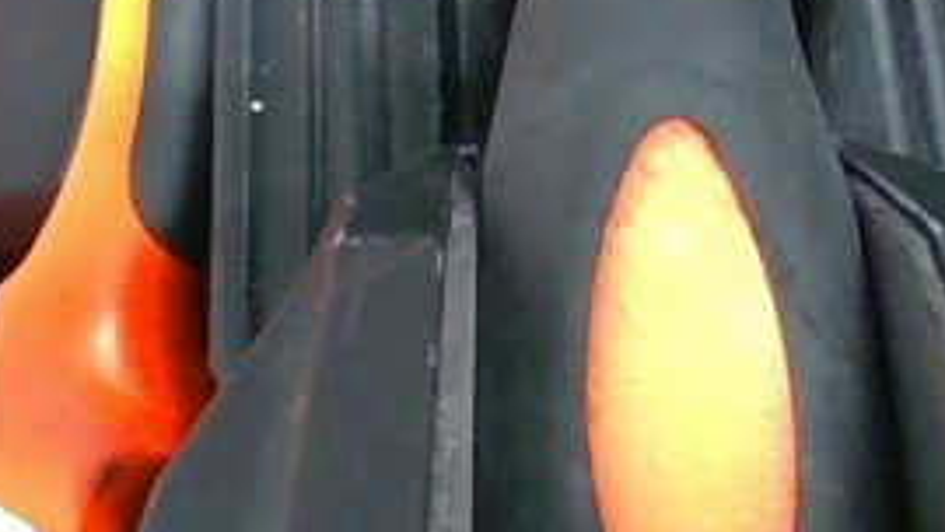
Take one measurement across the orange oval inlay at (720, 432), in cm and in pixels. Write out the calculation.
Actual size ≈ 1.1 cm
Edges: (588, 446), (797, 425)
Apparent size = √((797 - 588)² + (446 - 425)²) = 210 px
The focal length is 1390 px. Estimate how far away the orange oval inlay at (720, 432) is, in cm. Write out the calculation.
Distance from the camera = focal length × actual size / apparent size = 1390 × 1.1 / 210 = 7.3 cm
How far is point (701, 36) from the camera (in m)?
0.083
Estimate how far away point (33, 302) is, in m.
0.108
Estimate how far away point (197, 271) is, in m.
0.110
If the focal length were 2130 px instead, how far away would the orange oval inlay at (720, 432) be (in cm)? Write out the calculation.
Distance from the camera = focal length × actual size / apparent size = 2130 × 1.1 / 210 = 11.2 cm
